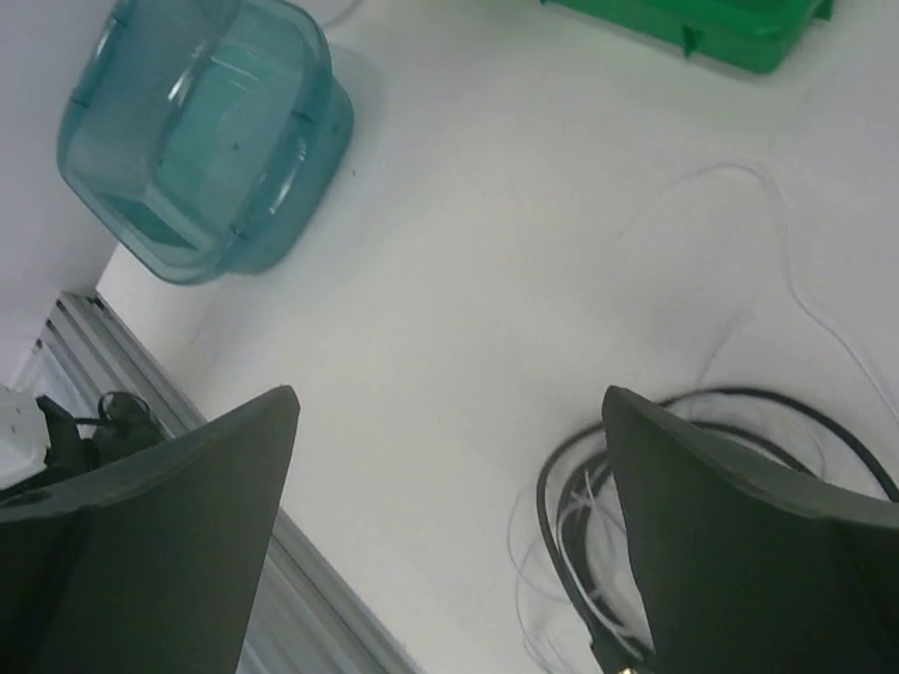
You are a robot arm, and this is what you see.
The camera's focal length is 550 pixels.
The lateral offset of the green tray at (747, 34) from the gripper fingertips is 15.8cm to the right.
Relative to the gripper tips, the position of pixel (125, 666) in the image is lower.
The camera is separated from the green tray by 28.7cm.
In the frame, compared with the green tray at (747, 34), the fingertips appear lower.
